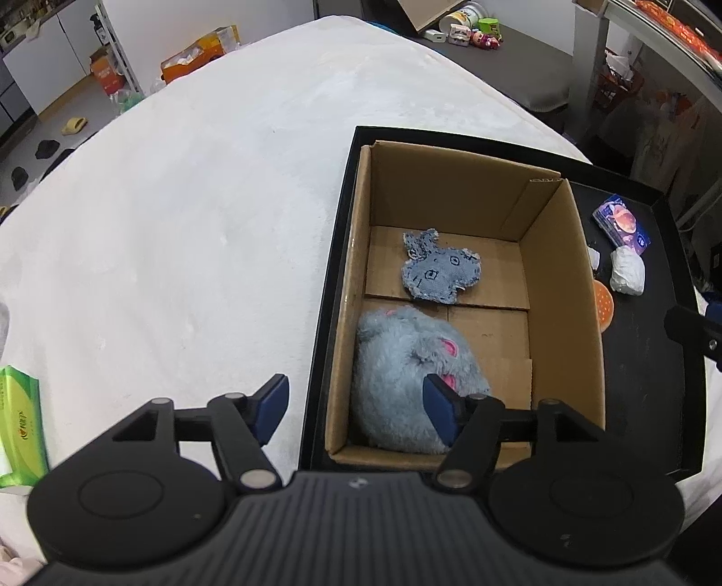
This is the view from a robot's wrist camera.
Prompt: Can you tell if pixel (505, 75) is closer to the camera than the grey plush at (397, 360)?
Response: no

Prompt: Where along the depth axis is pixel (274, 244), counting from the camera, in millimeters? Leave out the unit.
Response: 292

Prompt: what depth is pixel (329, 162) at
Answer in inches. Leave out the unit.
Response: 13.0

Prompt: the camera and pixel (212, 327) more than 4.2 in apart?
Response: yes

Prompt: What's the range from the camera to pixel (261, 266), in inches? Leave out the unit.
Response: 11.2

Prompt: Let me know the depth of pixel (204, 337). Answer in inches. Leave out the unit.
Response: 10.2

